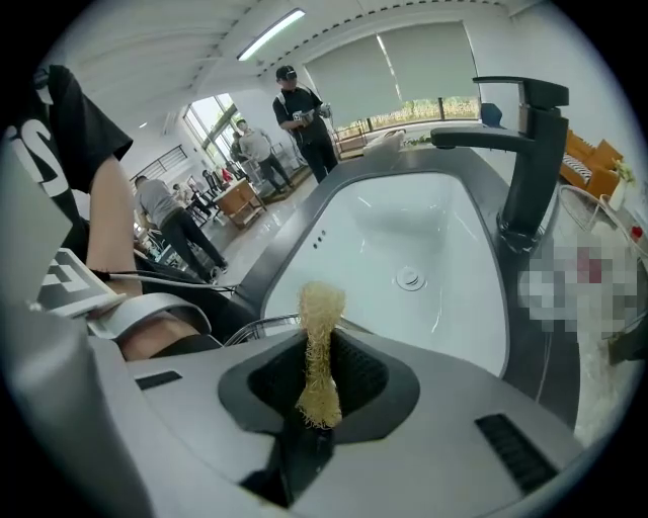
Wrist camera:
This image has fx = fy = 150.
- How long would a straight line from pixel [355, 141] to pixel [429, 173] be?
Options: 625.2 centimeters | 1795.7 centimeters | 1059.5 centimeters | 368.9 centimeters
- 368.9 centimeters
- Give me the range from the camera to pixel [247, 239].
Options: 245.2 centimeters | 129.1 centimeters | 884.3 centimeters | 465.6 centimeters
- 245.2 centimeters
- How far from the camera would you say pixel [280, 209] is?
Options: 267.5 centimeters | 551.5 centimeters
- 267.5 centimeters
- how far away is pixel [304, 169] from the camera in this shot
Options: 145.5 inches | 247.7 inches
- 145.5 inches
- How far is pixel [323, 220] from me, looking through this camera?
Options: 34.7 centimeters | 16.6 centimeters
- 34.7 centimeters
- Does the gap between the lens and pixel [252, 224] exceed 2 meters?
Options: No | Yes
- Yes
